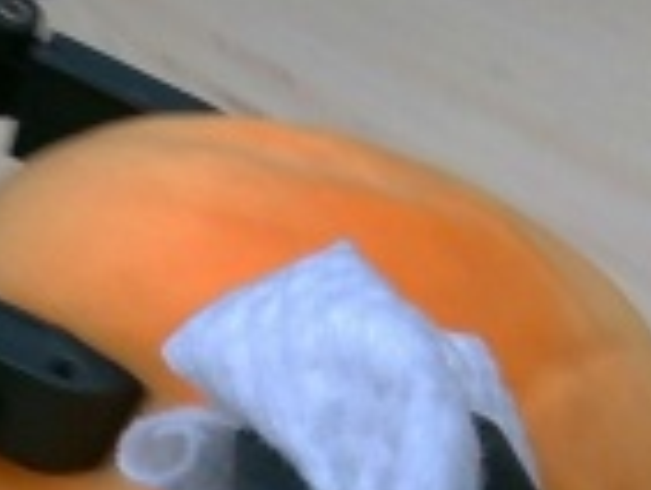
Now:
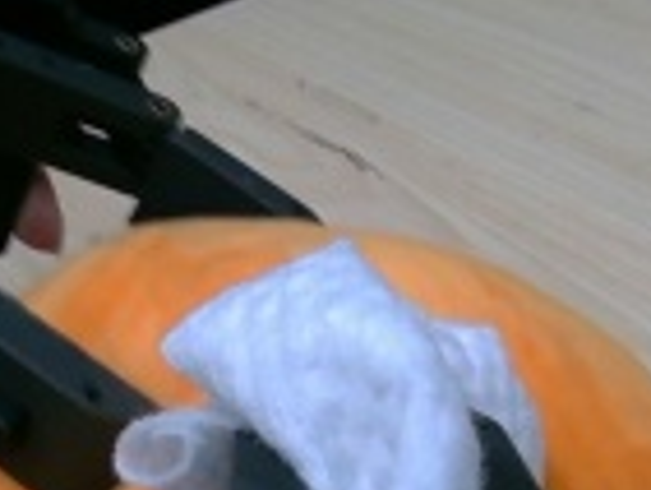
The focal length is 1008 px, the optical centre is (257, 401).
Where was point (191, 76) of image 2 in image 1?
[108, 29]
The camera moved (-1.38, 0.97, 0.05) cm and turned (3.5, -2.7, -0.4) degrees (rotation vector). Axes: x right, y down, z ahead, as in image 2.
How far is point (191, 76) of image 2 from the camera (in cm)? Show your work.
Same point in image 1: (108, 29)
Lens distortion: small
Corrected for the turn = (108, 29) rotated by (-3.5, 2.7, 0.4) degrees = (161, 99)
Disparity in x = 161 - 191 = -30 px
Pixels from centre = 161 - 257 = -96 px
Depth = (focal length × move right - pixels from centre × move ahead) / disparity = (1008 × (-1.38) - (-96) × 0.05) / (-30) = (-1391.04 - (-4.8)) / (-30) = -1386.24 / (-30) = 46.2 cm
